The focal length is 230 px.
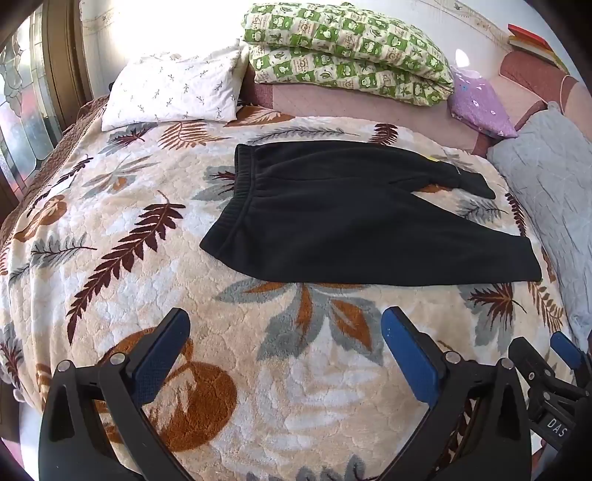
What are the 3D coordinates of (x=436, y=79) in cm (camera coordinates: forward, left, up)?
(31.5, -33.1, 35.4)

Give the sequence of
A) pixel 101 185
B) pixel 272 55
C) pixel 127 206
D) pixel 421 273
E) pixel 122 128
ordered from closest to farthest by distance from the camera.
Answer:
pixel 421 273 < pixel 127 206 < pixel 101 185 < pixel 272 55 < pixel 122 128

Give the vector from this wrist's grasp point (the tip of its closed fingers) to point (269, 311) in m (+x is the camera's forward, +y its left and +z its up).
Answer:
(0.067, 0.014, -0.027)

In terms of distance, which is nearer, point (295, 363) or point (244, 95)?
point (295, 363)

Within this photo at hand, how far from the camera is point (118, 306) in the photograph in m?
0.176

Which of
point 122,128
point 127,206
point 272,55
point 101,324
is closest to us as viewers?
point 101,324

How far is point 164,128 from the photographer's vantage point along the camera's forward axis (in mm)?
441

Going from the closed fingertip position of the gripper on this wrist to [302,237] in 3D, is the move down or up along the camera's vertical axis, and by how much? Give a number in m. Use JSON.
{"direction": "up", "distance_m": 0.040}

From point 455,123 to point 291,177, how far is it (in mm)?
561

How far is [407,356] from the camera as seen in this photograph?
0.079m

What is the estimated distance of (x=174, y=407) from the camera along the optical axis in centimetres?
12.8

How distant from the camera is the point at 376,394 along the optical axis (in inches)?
5.75

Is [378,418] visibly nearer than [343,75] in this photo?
Yes

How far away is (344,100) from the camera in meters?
0.485

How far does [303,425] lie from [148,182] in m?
0.366

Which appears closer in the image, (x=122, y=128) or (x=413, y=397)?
(x=413, y=397)

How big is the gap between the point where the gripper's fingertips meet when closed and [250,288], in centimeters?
8.8

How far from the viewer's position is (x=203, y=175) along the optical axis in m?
0.327

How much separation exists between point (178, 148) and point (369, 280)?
0.406 metres

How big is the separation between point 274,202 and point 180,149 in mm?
260

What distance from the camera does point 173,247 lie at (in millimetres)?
233

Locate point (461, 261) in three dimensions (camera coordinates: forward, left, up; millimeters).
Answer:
(232, -231, -24)

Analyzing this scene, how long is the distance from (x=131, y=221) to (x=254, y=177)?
0.178 meters

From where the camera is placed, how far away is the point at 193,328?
6.96 inches

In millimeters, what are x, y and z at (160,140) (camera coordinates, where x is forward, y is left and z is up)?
(410, 272, 223)

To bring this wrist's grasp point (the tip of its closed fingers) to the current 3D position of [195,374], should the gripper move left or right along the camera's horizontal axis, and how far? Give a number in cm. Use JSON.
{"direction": "left", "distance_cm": 7.1}

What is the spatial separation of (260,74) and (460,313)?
1.944ft
